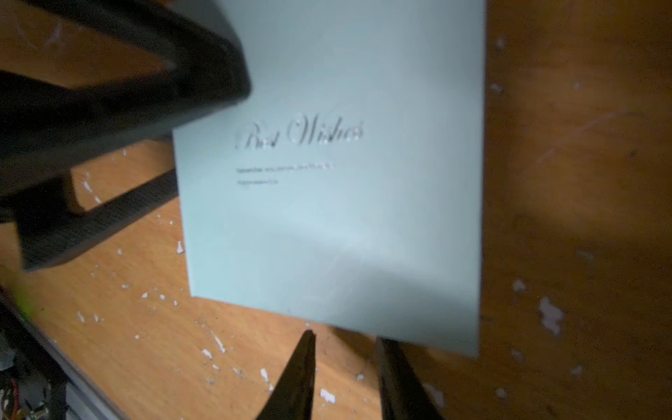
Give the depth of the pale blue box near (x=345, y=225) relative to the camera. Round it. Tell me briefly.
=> About 7cm.
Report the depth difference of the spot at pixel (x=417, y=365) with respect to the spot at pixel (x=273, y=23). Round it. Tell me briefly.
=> The spot at pixel (x=417, y=365) is farther by 3cm.
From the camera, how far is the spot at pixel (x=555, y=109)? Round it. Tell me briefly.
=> That's 7cm.
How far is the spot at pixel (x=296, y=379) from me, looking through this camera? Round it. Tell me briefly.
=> I'd estimate 7cm.
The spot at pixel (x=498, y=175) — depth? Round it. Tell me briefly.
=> The camera is 8cm from the spot at pixel (x=498, y=175).
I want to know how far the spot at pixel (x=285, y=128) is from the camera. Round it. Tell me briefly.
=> The depth is 7cm.
